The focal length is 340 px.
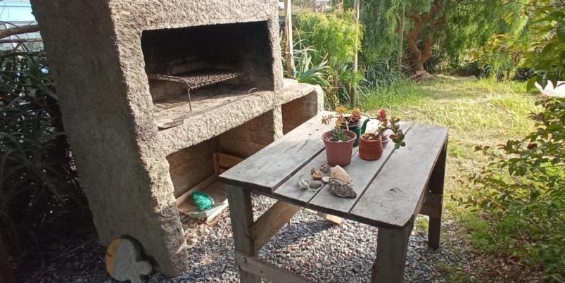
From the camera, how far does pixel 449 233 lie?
2.54 metres

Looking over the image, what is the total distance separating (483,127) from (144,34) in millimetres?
4223

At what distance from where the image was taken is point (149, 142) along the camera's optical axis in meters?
1.96

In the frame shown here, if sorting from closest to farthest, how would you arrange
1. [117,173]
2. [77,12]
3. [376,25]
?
[77,12] < [117,173] < [376,25]

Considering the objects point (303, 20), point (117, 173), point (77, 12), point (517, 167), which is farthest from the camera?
point (303, 20)

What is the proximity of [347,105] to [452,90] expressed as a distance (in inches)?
99.7

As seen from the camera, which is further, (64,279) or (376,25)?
(376,25)

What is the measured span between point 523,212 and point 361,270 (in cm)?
108

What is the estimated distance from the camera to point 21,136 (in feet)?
7.43

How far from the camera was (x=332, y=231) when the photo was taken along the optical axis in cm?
269

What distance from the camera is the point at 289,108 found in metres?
3.43

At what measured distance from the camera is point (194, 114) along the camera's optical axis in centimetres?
237

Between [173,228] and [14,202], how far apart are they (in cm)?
109

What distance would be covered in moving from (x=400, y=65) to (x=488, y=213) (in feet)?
17.0

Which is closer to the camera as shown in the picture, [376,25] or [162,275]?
[162,275]

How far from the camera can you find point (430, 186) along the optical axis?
7.59 feet

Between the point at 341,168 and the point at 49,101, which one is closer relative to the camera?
the point at 341,168

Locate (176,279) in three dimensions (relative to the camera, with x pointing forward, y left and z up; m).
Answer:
(2.29, 0.66, -0.88)

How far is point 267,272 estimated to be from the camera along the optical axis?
1768 mm

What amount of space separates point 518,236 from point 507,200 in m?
0.67

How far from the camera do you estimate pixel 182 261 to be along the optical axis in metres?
2.29

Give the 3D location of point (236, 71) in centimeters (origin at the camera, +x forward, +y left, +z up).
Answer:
(303, 40, 63)

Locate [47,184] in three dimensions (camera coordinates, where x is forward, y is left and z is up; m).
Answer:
(2.21, 1.40, -0.25)
